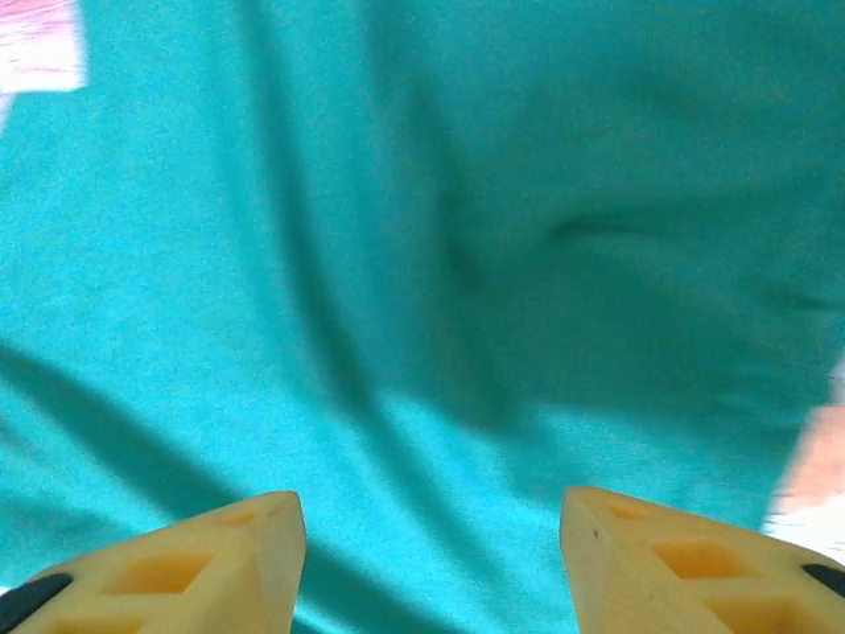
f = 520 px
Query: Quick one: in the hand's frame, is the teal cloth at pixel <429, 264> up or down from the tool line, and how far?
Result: 0.029 m up
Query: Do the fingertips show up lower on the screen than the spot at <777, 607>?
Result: no
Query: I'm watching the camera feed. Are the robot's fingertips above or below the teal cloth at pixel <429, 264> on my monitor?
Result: below
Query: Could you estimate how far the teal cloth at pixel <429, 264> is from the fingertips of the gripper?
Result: ~0.059 m
